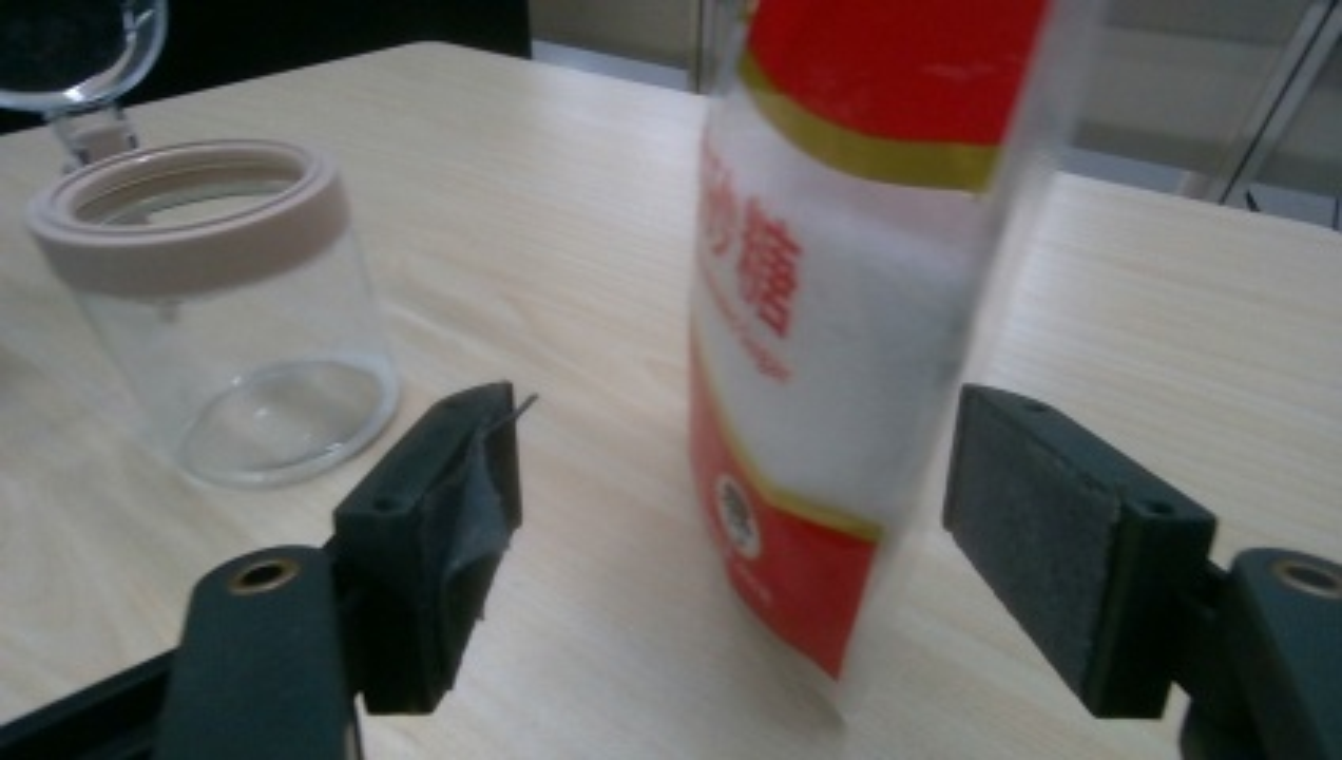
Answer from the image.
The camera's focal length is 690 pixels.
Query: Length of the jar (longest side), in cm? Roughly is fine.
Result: 11 cm
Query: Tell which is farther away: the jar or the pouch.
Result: the jar
